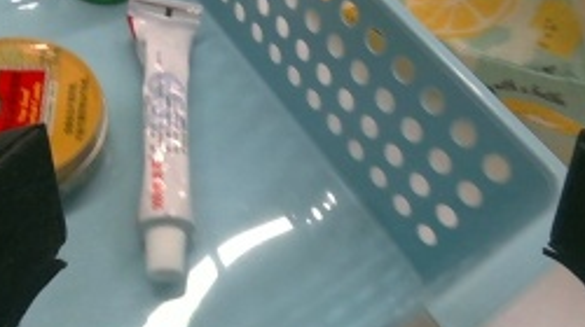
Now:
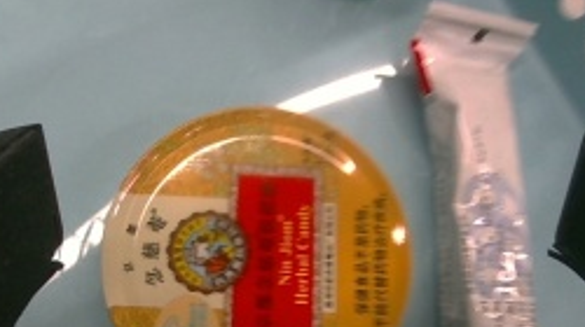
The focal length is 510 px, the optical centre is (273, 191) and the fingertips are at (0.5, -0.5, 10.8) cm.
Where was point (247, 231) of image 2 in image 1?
[1, 96]
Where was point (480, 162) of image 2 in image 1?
[158, 67]
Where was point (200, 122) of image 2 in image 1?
out of view
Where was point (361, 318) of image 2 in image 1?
[67, 136]
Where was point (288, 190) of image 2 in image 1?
[29, 76]
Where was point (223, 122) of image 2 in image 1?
out of view
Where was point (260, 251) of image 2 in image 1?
[8, 105]
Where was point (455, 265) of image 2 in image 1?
[142, 118]
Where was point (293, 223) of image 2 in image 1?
[30, 91]
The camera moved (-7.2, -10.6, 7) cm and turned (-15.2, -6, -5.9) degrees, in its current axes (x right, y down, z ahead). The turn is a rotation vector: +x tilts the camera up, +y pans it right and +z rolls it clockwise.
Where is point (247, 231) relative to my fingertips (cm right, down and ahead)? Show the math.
In image 1: (1, 96)
Lens distortion: small
Corrected for the turn = (1, 96) rotated by (15.2, 6, 5.9) degrees = (63, -73)
Disparity in y = -73 − 231 = -304 px
Pixels from centre = -73 − 191 = -264 px
Depth = (focal length × move down − pixels from centre × move ahead) ÷ disparity = (510 × (-10.6) − (-264) × 7) ÷ (-304) = (-5406 − (-1848)) ÷ (-304) = -3558 ÷ (-304) = 11.7 cm
Right of the camera = (x − centre x) × depth ÷ focal length = (247 − 273) × 11.7 ÷ 510 = -0.6 cm
Down from the camera = (y − centre y) × depth ÷ focal length = (231 − 191) × 11.7 ÷ 510 = 0.9 cm
From the fingertips = (right, down, depth) − fingertips = (-0.6, 0.9, 11.7) − (0.5, -0.5, 10.8) = (-1.1, 1.4, 0.9) cm
If I closed now, would that point be between the fingertips? maybe
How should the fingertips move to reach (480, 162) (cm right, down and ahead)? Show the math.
In image 1: (158, 67)
Lens distortion: small
Corrected for the turn = (158, 67) rotated by (15.2, 6, 5.9) degrees = (226, -96)
Disparity in y = -96 − 162 = -258 px
Pixels from centre = -96 − 191 = -287 px
Depth = (focal length × move down − pixels from centre × move ahead) ÷ disparity = (510 × (-10.6) − (-287) × 7) ÷ (-258) = (-5406 − (-2009)) ÷ (-258) = -3397 ÷ (-258) = 13.2 cm
Right of the camera = (x − centre x) × depth ÷ focal length = (480 − 273) × 13.2 ÷ 510 = 5.4 cm
Down from the camera = (y − centre y) × depth ÷ focal length = (162 − 191) × 13.2 ÷ 510 = -0.8 cm
From the fingertips = (right, down, depth) − fingertips = (5.4, -0.8, 13.2) − (0.5, -0.5, 10.8) = (4.9, -0.3, 2.4) cm
If I closed now, would that point be between the fingertips? no
